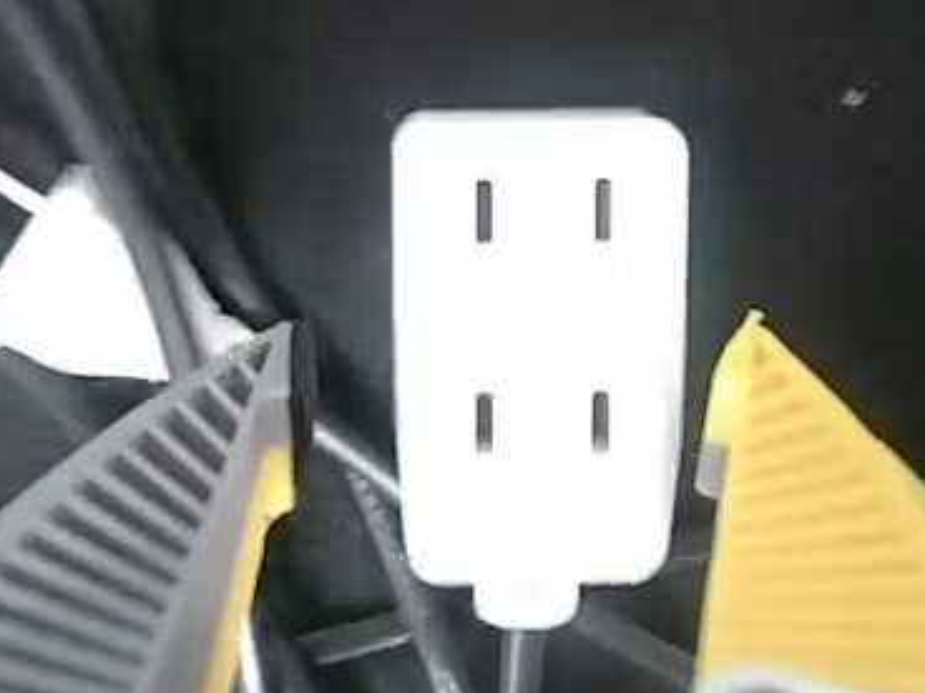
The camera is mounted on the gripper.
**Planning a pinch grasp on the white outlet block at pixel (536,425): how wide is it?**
about 2.8 cm

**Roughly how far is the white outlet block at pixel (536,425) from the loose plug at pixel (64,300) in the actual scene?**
about 5.3 cm

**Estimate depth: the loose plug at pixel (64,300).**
about 12.5 cm

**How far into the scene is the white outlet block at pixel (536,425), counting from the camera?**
about 10.8 cm

